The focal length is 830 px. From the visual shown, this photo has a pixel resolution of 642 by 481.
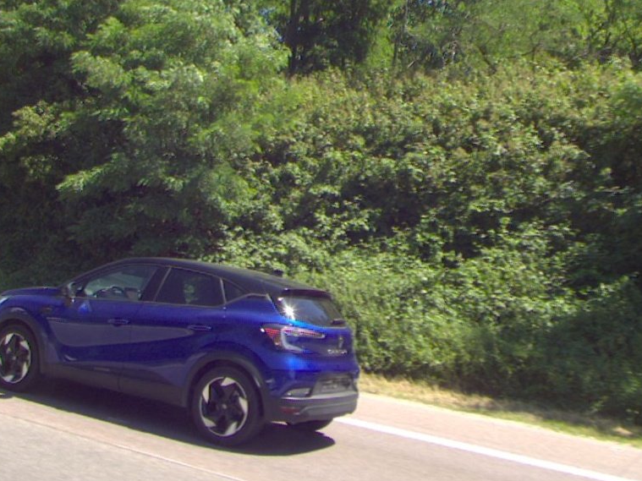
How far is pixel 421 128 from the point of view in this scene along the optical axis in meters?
21.3

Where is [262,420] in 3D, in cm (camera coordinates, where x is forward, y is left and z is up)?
(719, 52, -151)

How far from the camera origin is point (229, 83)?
1981 centimetres

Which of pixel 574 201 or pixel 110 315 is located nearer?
pixel 110 315

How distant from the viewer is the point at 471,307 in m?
16.6

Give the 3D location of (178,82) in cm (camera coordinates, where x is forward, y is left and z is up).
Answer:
(1872, 322, 343)

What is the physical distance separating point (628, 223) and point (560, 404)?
17.6 feet

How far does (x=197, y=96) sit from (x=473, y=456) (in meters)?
12.9

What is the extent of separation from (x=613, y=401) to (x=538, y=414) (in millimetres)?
1505

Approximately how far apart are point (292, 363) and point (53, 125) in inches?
669

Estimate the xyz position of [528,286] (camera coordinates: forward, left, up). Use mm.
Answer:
(16696, -4008, -878)

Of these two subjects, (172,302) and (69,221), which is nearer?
(172,302)

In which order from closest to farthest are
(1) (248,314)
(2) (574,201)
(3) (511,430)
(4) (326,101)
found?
(1) (248,314) → (3) (511,430) → (2) (574,201) → (4) (326,101)

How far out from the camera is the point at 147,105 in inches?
777

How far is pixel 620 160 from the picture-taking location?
19.5 meters

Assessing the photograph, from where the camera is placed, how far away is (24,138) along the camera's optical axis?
2169 centimetres

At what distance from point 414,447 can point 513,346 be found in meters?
6.79

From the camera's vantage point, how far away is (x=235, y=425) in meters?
8.43

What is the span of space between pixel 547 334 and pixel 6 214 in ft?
54.8

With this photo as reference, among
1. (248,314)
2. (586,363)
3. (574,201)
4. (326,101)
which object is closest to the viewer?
(248,314)

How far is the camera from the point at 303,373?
6.95 metres

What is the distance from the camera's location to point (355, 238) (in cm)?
2053

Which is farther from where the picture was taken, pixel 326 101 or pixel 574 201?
pixel 326 101
